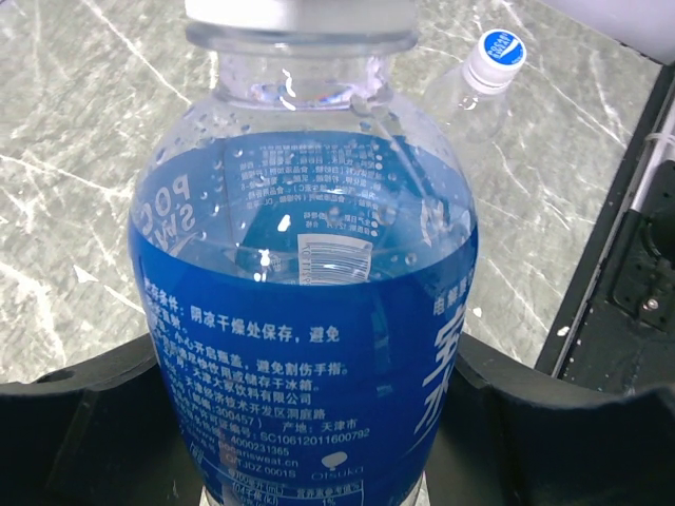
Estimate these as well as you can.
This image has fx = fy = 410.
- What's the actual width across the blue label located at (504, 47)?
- 2.4 cm
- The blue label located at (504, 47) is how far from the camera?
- 24.1 cm
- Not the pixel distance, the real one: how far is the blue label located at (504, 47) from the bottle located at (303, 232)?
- 24.3 cm
